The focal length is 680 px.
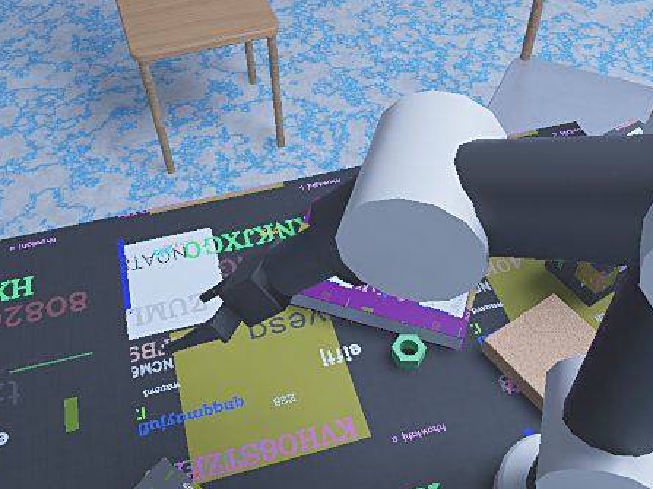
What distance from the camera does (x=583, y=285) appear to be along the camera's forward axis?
78.0cm

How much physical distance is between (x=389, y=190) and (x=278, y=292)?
0.511ft

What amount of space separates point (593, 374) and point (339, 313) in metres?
0.370

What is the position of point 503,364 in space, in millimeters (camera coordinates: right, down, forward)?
(189, 128, 726)

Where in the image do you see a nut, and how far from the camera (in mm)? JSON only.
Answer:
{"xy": [409, 343], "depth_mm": 751}

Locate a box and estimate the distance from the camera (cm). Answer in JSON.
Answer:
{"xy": [538, 345], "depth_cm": 73.0}

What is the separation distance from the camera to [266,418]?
705 millimetres

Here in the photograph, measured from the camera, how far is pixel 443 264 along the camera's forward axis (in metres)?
0.396

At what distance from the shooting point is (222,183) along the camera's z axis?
2232 millimetres

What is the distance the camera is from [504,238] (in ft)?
1.224

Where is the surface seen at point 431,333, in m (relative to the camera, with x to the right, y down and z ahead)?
(0.116, 0.098, 0.748)

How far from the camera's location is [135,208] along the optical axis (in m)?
2.165

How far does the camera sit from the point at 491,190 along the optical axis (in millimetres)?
368

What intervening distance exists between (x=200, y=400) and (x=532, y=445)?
1.112ft

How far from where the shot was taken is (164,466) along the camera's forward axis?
62.5 cm
